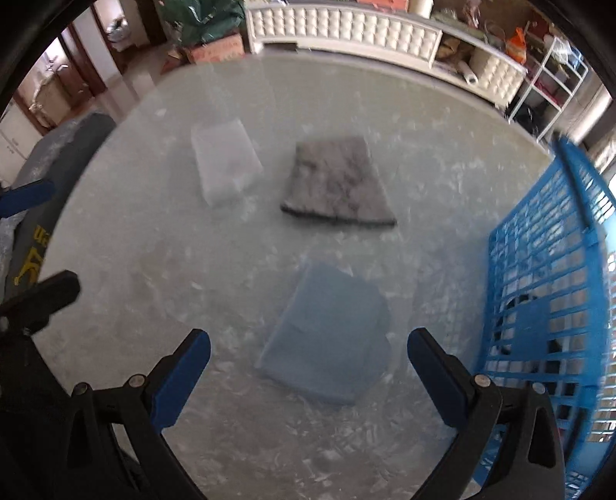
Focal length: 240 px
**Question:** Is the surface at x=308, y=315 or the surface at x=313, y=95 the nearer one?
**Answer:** surface at x=308, y=315

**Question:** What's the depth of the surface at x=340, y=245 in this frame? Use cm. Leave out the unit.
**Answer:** 17.2

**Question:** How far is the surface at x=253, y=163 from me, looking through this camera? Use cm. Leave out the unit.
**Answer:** 19.8

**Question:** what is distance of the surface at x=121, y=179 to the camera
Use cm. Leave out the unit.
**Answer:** 20.2

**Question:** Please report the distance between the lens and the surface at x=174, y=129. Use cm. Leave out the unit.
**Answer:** 22.2

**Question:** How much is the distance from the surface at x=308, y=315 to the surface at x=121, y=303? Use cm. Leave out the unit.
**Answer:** 16.7

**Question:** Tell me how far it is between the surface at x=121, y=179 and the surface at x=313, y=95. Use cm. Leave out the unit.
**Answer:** 25.2

